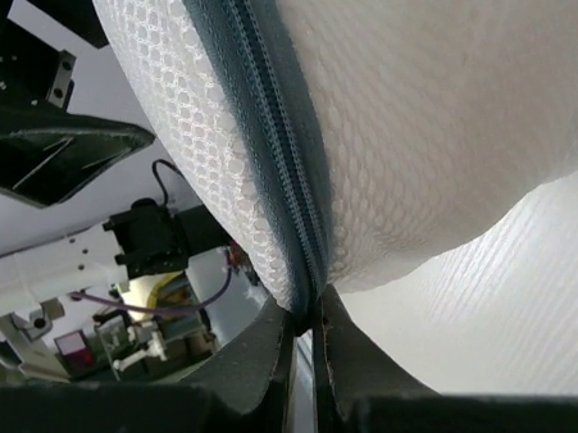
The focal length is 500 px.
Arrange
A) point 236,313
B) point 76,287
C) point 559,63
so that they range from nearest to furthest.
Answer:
point 559,63, point 76,287, point 236,313

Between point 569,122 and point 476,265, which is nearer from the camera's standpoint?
point 569,122

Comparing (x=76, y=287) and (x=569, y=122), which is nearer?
(x=569, y=122)

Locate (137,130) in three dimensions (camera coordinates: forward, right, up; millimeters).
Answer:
(241, -71, 41)

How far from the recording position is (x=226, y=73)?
8.5cm

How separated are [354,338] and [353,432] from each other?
6.2 centimetres

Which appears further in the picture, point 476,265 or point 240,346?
point 476,265

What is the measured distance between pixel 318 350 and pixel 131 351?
376.2 cm

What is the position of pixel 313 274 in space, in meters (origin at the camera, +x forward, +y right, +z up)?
(0.105, 0.005, -0.012)

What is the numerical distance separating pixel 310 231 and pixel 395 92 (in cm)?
3.1

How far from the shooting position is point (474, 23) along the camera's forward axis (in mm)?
94

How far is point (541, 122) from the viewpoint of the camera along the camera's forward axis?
115 millimetres

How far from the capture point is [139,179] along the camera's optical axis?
3.179 feet

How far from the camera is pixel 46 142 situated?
0.248m

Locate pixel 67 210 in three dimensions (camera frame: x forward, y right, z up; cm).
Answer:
(92.9, -40.0, 1.0)

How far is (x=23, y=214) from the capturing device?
88.8 centimetres

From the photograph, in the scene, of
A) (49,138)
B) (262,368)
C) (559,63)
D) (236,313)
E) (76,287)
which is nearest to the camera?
(262,368)

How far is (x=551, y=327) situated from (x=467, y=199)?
13.3 centimetres

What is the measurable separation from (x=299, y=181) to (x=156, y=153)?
89.6 cm

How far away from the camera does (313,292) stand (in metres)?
0.108

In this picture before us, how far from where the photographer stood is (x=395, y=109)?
0.318 ft

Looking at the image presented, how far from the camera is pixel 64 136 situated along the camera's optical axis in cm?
24.3

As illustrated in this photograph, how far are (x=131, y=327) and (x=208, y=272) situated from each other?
2871 millimetres
